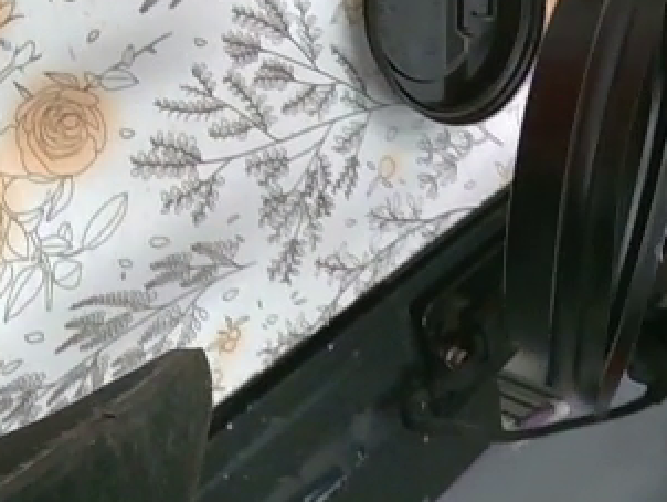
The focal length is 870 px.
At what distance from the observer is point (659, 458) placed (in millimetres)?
654

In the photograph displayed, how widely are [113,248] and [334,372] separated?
0.120 m

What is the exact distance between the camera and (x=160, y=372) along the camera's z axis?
5.26 inches

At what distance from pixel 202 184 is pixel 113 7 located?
62 millimetres

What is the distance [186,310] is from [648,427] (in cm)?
44.5

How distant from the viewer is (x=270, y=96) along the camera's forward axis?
1.003ft

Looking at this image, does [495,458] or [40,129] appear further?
[495,458]

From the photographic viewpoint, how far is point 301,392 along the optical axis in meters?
0.352

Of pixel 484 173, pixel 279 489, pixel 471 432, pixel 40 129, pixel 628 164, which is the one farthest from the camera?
pixel 471 432

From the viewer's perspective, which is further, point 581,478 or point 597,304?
point 581,478

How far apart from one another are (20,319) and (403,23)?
172 mm

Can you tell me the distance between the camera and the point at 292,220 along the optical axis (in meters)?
0.325

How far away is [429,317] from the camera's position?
0.392 metres

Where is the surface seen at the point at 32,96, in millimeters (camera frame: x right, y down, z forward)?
(-81, -42, 248)

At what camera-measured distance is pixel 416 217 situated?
37.4 centimetres

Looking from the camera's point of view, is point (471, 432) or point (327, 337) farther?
point (471, 432)

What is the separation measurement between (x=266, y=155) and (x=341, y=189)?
41 mm

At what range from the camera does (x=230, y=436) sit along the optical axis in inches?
12.98

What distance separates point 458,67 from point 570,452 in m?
0.293

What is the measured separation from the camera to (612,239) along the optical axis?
13.9 cm

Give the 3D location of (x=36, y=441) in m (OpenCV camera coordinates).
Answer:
(-0.034, 0.022, 0.105)

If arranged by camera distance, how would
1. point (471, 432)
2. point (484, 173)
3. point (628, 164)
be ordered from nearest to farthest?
point (628, 164), point (484, 173), point (471, 432)

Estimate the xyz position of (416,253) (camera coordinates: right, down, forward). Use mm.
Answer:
(38, 1, 391)
